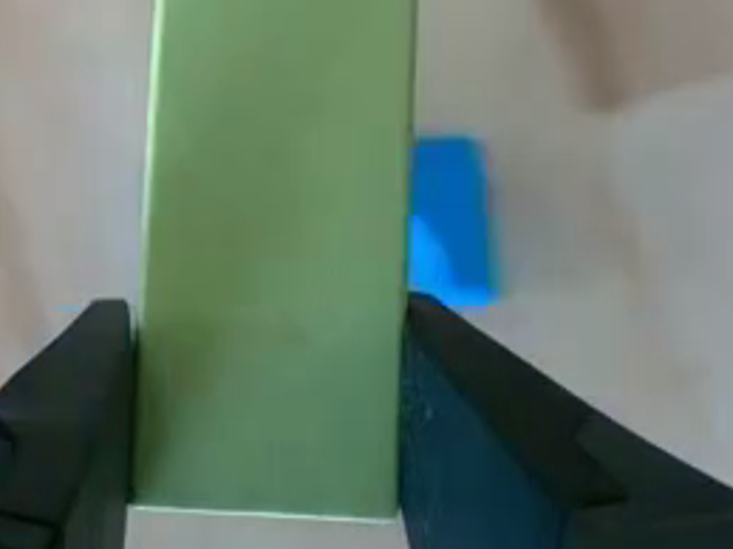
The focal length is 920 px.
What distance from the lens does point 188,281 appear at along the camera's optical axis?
0.095 metres

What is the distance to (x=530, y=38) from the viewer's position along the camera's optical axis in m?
0.198

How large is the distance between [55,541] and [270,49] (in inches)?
2.22

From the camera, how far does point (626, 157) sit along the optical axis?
196 mm

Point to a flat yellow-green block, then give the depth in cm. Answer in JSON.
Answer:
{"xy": [281, 239], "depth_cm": 9.6}

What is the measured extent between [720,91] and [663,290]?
0.138 ft

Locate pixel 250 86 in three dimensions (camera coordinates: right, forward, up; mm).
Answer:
(-12, 96, 20)

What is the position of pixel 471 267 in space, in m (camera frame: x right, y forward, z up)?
(0.017, 0.166, 0.002)

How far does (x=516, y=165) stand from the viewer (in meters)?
0.195

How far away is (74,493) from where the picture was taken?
0.215 ft

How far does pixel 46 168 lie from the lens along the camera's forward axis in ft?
0.629

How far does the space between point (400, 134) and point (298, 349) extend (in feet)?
0.082

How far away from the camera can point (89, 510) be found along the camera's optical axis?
7.3cm

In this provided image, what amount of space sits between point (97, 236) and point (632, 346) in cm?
10.9

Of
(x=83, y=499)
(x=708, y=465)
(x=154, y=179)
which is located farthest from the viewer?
(x=708, y=465)

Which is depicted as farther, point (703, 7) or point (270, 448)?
point (703, 7)

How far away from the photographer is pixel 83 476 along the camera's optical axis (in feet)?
0.223

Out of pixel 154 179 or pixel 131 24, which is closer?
pixel 154 179
